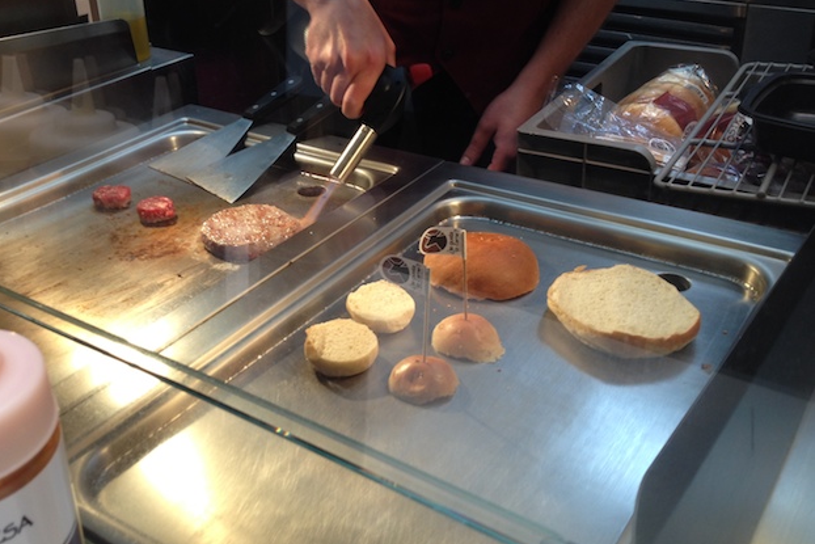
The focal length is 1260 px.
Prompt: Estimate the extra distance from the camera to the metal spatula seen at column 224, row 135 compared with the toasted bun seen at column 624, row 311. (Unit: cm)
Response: About 29 cm.

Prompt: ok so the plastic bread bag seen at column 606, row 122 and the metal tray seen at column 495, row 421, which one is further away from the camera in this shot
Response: The plastic bread bag.

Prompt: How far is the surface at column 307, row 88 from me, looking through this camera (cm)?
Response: About 129 cm.

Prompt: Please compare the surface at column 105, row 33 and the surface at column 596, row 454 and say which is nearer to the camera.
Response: The surface at column 596, row 454.

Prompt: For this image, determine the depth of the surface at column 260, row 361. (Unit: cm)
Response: About 104 cm.

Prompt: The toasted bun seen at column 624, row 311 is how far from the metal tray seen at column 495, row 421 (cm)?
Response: About 17 cm.

